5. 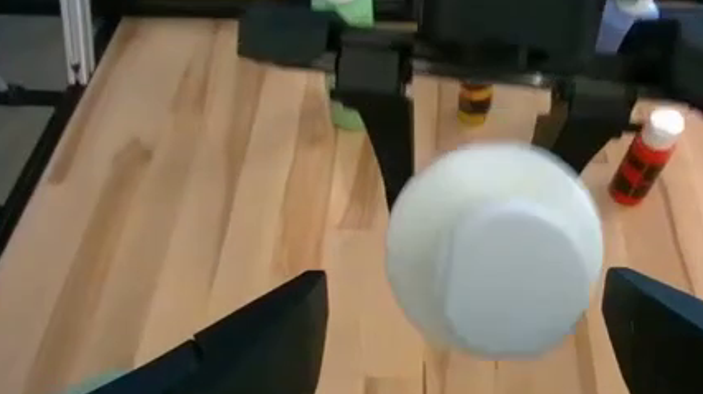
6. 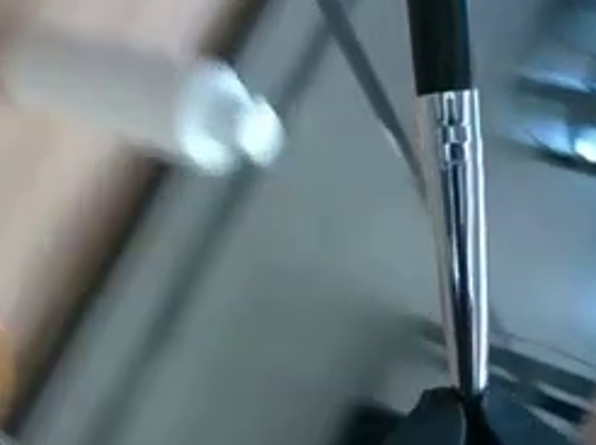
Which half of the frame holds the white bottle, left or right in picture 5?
Right
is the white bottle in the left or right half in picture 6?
Left
